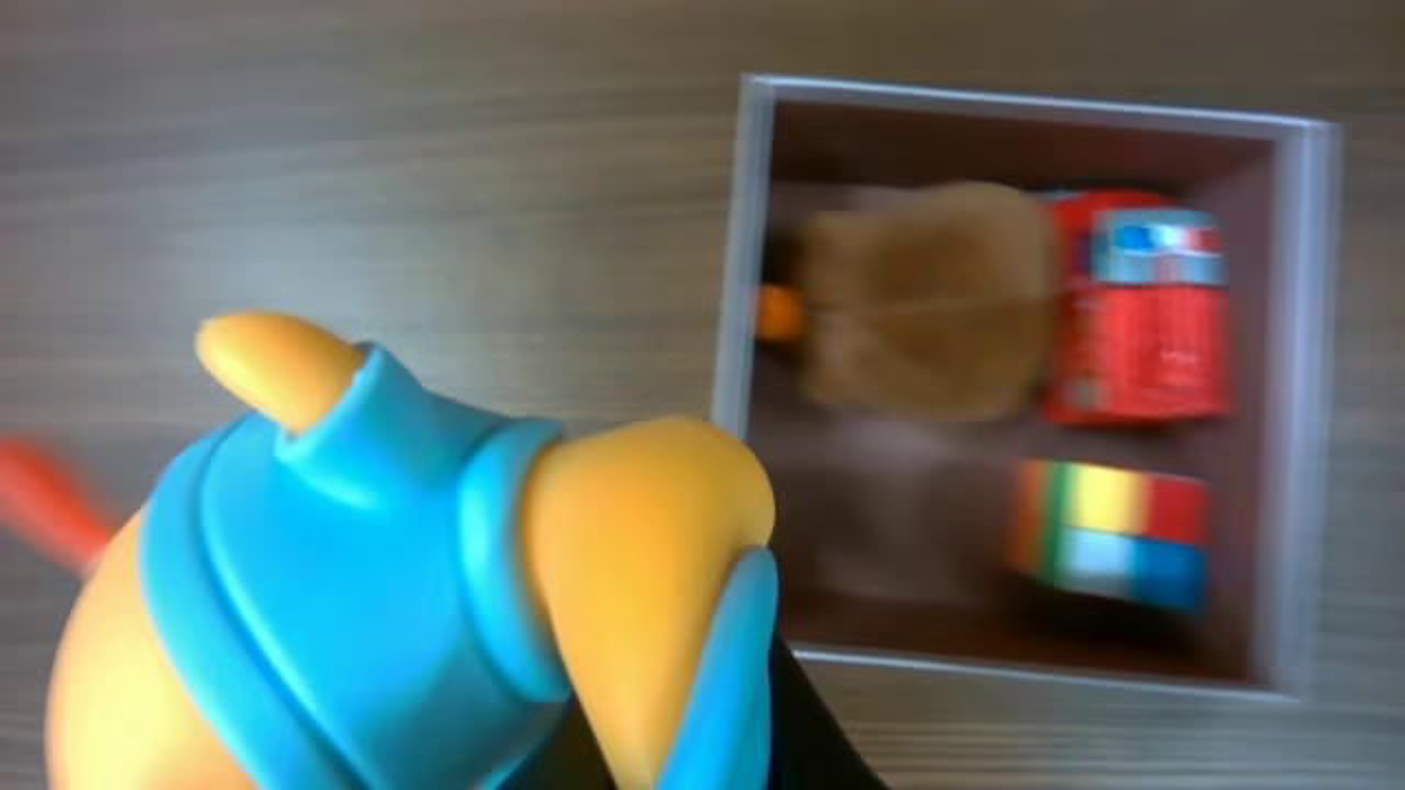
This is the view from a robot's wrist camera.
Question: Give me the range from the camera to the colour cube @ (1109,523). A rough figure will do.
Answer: About 27cm from the camera.

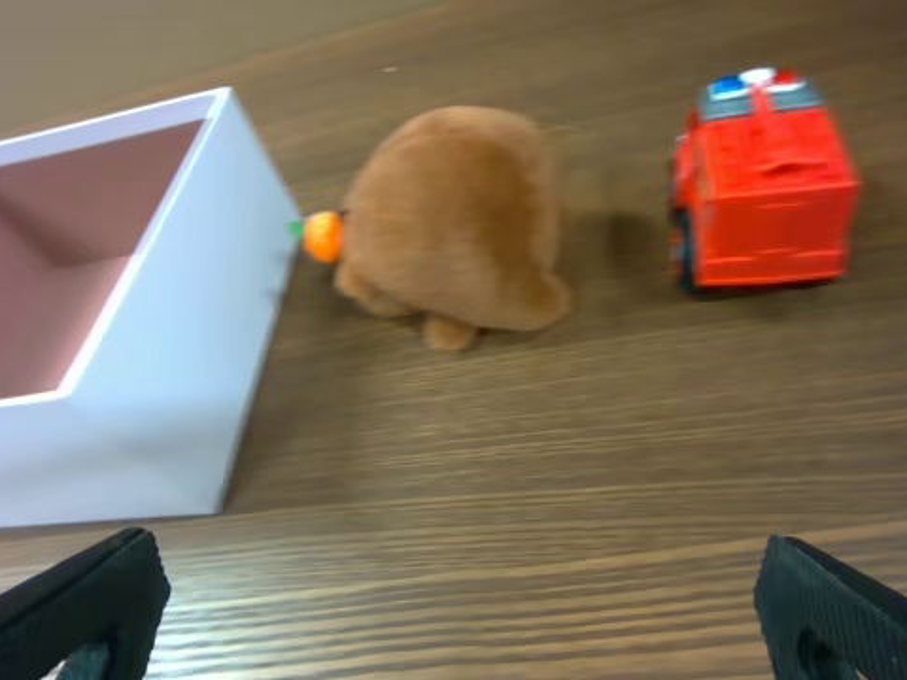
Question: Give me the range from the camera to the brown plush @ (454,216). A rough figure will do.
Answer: About 24cm from the camera.

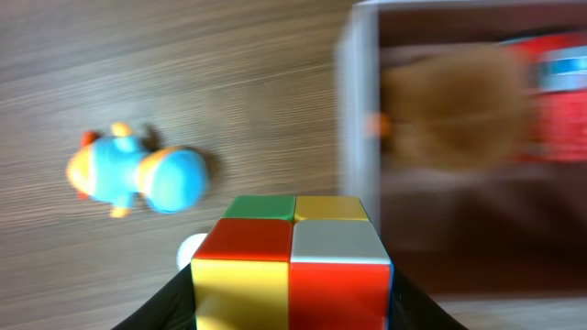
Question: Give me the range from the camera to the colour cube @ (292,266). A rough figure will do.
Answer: About 7cm from the camera.

